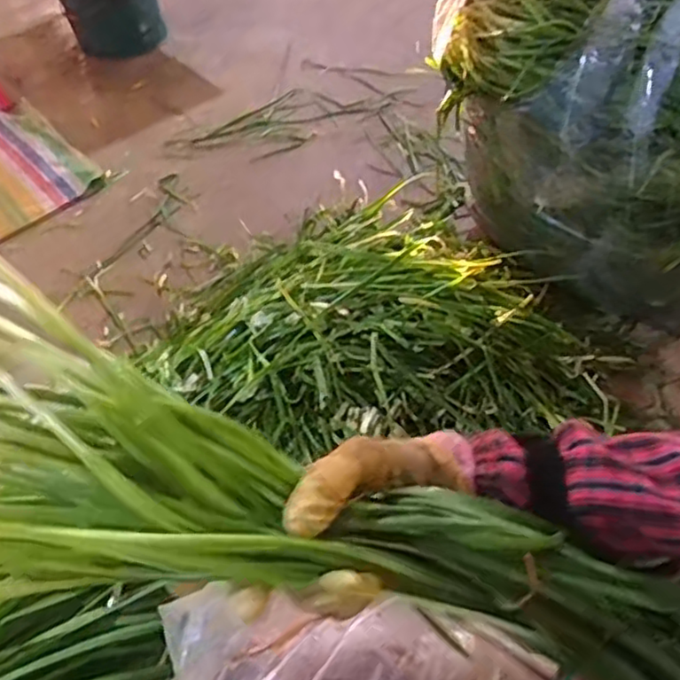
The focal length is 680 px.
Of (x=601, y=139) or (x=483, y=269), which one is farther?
(x=483, y=269)

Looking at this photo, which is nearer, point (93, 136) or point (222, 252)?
point (222, 252)

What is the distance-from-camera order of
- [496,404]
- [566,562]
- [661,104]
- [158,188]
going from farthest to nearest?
[158,188], [496,404], [661,104], [566,562]

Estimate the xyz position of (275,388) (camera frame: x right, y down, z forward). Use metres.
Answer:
(-0.085, 0.066, 0.920)

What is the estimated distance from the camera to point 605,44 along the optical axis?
0.82m

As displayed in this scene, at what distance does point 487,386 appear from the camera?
0.93m

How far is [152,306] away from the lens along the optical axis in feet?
4.35

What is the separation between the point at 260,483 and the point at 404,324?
585 mm

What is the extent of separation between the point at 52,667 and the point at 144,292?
861 millimetres

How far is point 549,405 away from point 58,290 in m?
1.01

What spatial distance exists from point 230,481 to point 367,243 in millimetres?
743

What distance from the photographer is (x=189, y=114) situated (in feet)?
5.89

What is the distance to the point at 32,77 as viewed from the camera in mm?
2193

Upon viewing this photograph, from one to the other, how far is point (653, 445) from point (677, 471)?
0.02m

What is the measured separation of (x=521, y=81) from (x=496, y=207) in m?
0.26

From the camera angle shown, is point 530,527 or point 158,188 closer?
point 530,527

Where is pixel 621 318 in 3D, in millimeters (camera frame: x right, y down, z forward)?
(483, -37, 1138)

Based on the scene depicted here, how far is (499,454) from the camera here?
390 mm

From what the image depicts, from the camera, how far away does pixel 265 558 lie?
0.32 meters

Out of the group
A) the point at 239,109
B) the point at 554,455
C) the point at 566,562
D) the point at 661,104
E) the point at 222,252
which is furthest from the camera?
the point at 239,109

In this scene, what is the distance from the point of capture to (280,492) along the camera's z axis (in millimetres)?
352

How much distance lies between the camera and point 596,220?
954 millimetres

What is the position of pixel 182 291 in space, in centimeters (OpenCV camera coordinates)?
(-30.9, -9.6, 136.3)
